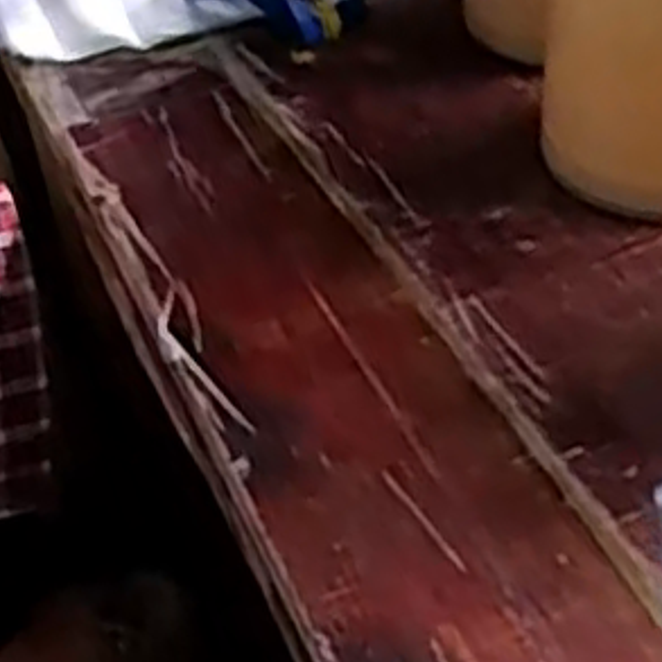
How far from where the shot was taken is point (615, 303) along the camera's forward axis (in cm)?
67.6

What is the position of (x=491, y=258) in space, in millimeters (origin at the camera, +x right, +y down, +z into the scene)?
(84, -38, 710)

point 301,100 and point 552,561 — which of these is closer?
point 552,561

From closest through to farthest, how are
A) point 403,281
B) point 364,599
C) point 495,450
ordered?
1. point 364,599
2. point 495,450
3. point 403,281

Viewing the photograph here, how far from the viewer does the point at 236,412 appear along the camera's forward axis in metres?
0.642

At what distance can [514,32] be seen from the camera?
786mm

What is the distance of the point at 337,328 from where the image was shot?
675 millimetres

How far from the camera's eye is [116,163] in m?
0.806

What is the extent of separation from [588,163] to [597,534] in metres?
0.242

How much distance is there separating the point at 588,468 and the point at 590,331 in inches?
3.47

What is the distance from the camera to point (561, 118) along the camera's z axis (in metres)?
0.766

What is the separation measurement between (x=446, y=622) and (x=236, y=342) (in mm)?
194

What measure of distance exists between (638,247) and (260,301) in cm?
19.9

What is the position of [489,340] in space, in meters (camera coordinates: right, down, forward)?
(0.078, 0.004, 0.669)

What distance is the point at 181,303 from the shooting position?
705 millimetres

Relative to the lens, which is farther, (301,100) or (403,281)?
(301,100)

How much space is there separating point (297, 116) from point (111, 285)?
6.19 inches

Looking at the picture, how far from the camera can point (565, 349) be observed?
659 millimetres

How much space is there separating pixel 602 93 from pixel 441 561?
0.950 ft

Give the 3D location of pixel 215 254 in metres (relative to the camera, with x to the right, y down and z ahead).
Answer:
(-0.062, -0.042, 0.735)

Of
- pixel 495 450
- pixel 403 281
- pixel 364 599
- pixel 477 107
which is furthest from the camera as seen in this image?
pixel 477 107

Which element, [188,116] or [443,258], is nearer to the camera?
[443,258]

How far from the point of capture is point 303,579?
564 mm
